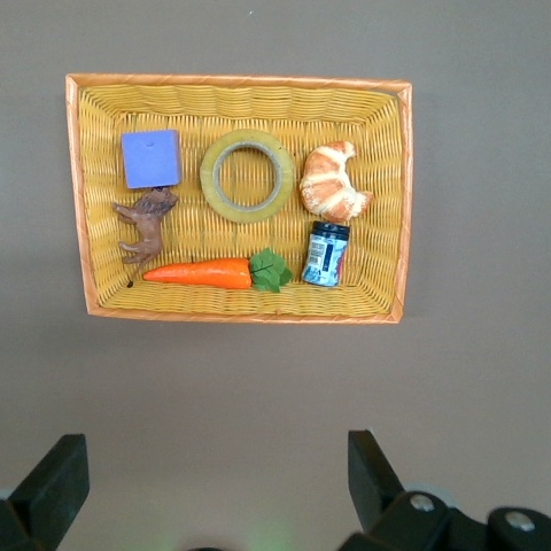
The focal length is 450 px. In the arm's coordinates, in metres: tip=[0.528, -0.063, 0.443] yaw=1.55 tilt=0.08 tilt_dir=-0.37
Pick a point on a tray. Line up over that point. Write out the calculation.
Tray: at (240, 83)
Spot straight below the gripper: (245, 264)
Gap right in the image ≈ -0.002 m
Gap up in the image ≈ 0.209 m
Image right, in the arm's axes = (cos(yaw), sin(yaw)) = (cos(1.55), sin(1.55)) = (0.021, 1.000)
Image up, in the arm's axes = (-sin(yaw), cos(yaw)) = (-1.000, 0.021)
Move = gap right * image right + gap up * image up = -0.002 * (0.021, 1.000) + 0.209 * (-1.000, 0.021) = (-0.209, 0.002) m
Goal = tip + move = (0.528, -0.063) + (-0.209, 0.002) = (0.319, -0.061) m
Distance to move = sqrt((-0.209)^2 + 0.002^2) = 0.209 m
Lined up already (within 0.02 m)? 0.209 >= 0.02, so no
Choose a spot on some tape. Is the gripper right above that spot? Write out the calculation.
Tape: at (208, 178)
Spot straight below the gripper: (245, 264)
Gap right in the image ≈ -0.044 m
Gap up in the image ≈ 0.107 m
Image right, in the arm's axes = (cos(yaw), sin(yaw)) = (cos(1.55), sin(1.55)) = (0.021, 1.000)
Image up, in the arm's axes = (-sin(yaw), cos(yaw)) = (-1.000, 0.021)
Move = gap right * image right + gap up * image up = -0.044 * (0.021, 1.000) + 0.107 * (-1.000, 0.021) = (-0.108, -0.042) m
Goal = tip + move = (0.528, -0.063) + (-0.108, -0.042) = (0.420, -0.105) m
Distance to move = sqrt((-0.108)^2 + (-0.042)^2) = 0.116 m
Lined up (within 0.02 m)? 0.116 >= 0.02, so no
